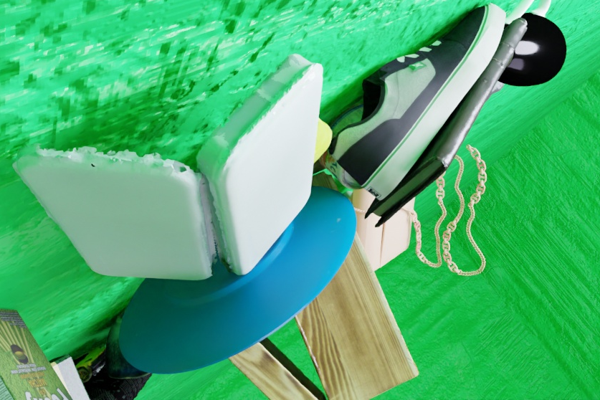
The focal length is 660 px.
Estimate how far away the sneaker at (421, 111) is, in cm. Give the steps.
Edge pixels: (489, 3), (352, 188)
Real size parallel to the image plane ~ 21.7 cm
Size in the image = sqrt((489 - 352)**2 + (188 - 3)**2) = 230 px
Distance = focal length * real size / size in the image = 660 * 21.7 / 230 = 62.3 cm
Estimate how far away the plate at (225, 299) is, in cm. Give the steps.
Edge pixels: (121, 353), (355, 224)
Real size parallel to the image plane ~ 22.8 cm
Size in the image = sqrt((355 - 121)**2 + (353 - 224)**2) = 267 px
Distance = focal length * real size / size in the image = 660 * 22.8 / 267 = 56.4 cm
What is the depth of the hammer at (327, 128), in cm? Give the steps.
Edge pixels: (312, 171), (502, 84)
Real size parallel to the image plane ~ 25.3 cm
Size in the image = sqrt((502 - 312)**2 + (171 - 84)**2) = 209 px
Distance = focal length * real size / size in the image = 660 * 25.3 / 209 = 79.9 cm
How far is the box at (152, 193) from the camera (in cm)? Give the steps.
Edge pixels: (19, 176), (322, 66)
Real size parallel to the image plane ~ 20.5 cm
Size in the image = sqrt((322 - 19)**2 + (176 - 66)**2) = 322 px
Distance = focal length * real size / size in the image = 660 * 20.5 / 322 = 42.0 cm
